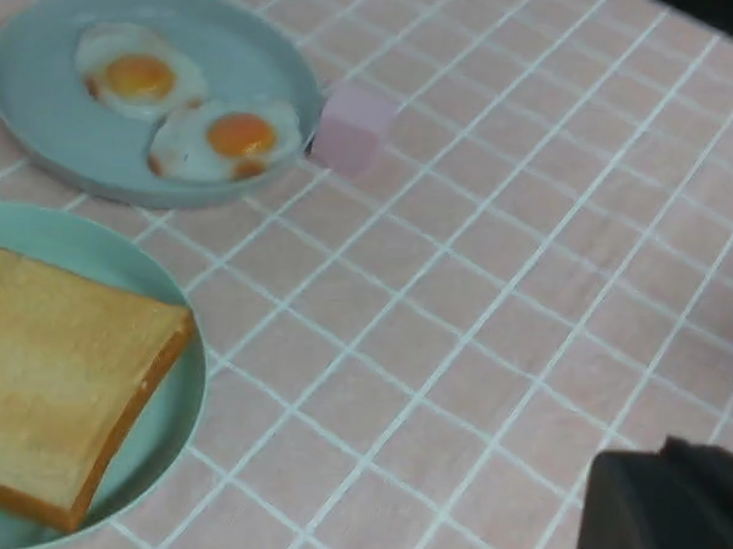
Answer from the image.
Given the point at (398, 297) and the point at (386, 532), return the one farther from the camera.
The point at (398, 297).
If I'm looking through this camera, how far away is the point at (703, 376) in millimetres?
646 millimeters.
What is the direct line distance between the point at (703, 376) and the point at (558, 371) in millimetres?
85 millimeters.
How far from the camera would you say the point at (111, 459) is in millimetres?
490 millimeters.
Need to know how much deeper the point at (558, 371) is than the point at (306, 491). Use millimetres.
99 millimeters.
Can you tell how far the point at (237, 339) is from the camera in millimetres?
584 millimeters.
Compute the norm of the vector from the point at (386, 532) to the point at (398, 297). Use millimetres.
162 millimeters.
